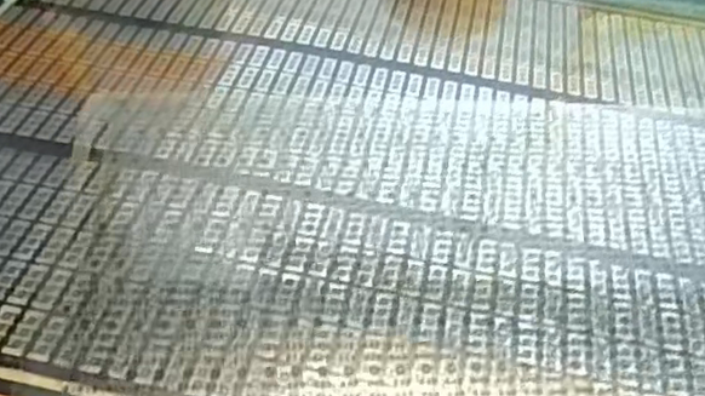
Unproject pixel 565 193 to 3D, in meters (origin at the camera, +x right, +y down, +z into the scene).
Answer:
(0.108, -0.002, 0.408)

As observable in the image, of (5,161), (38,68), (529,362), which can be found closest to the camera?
(529,362)

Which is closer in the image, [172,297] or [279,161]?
[172,297]

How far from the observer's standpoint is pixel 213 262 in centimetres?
34.3

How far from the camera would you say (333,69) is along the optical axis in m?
0.48

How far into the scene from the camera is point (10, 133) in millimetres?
408

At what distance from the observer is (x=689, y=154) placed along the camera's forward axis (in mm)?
447

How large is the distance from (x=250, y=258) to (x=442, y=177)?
114 millimetres

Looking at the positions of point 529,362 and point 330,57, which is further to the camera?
point 330,57

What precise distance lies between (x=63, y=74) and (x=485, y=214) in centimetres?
24.6

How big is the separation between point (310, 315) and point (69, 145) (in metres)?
0.16

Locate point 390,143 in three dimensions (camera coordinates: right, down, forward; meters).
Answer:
(0.020, -0.028, 0.425)

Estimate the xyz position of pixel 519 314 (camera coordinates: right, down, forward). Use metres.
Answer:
(0.071, 0.050, 0.338)

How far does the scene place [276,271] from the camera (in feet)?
1.12

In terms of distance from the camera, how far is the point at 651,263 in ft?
1.22

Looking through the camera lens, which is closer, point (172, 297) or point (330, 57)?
point (172, 297)

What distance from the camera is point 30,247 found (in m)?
0.34

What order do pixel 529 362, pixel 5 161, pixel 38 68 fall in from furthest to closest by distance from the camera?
pixel 38 68, pixel 5 161, pixel 529 362

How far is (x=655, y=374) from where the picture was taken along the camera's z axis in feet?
1.05

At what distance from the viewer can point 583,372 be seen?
0.32m

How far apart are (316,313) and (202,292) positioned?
48 millimetres

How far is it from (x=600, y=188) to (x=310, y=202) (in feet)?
0.50
